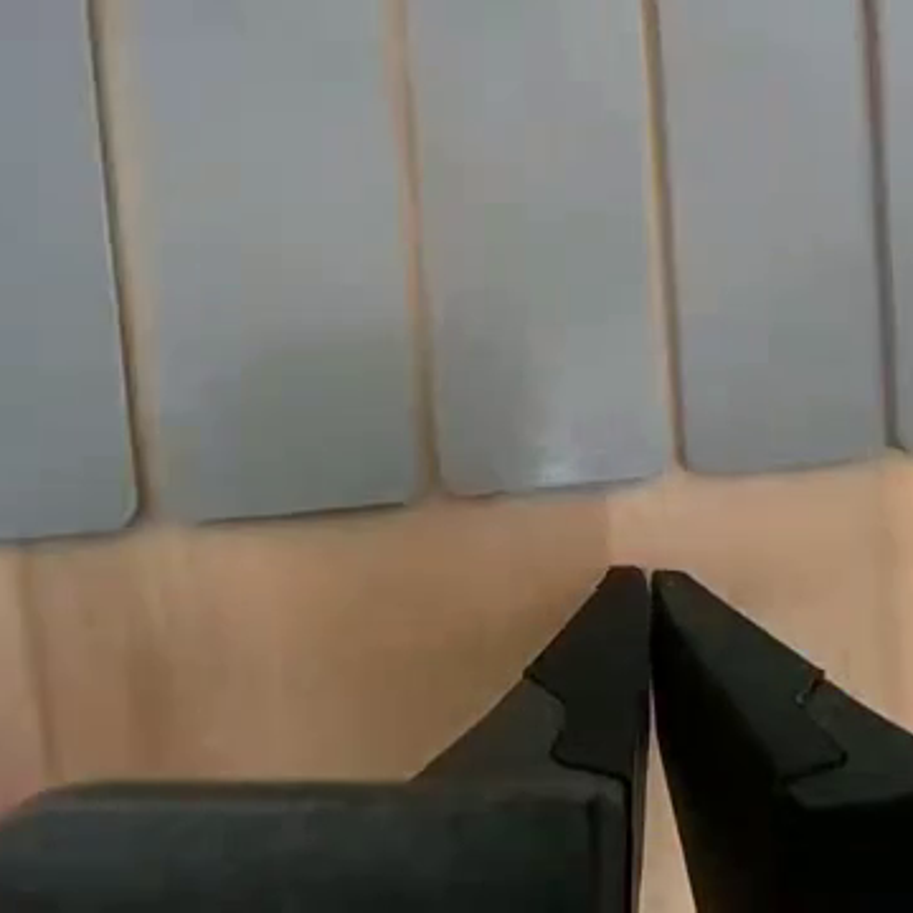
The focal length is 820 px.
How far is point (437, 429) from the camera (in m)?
0.111
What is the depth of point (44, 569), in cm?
10.3
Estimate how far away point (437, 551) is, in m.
0.112
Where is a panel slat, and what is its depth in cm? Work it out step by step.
Position in the image: (265, 150)
Edges: (138, 264), (398, 241)
Size in pixels = sqrt((398 - 138)^2 + (264 - 241)^2) = 261 px
Actual size ≈ 3.3 cm
Distance from the camera = focal length * actual size / size in pixels = 820 * 3.3 / 261 = 10.4 cm
